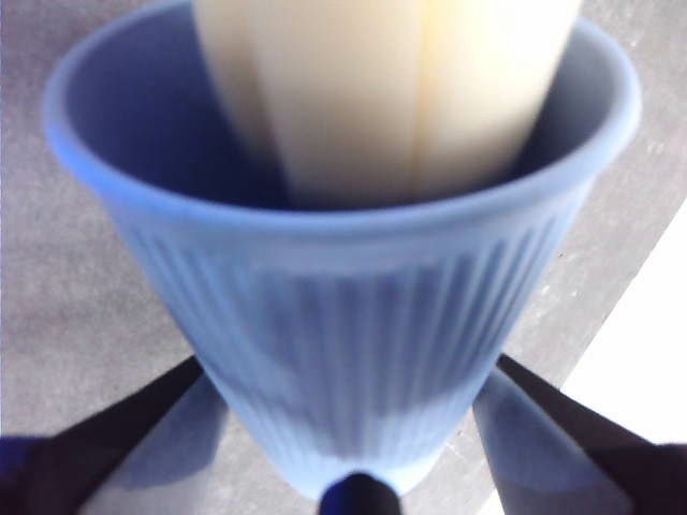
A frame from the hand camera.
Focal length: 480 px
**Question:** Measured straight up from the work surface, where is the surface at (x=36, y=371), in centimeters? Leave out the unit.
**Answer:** 0.0

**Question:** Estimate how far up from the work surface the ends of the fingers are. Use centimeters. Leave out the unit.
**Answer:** 7.9

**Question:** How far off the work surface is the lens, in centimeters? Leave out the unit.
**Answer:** 14.5

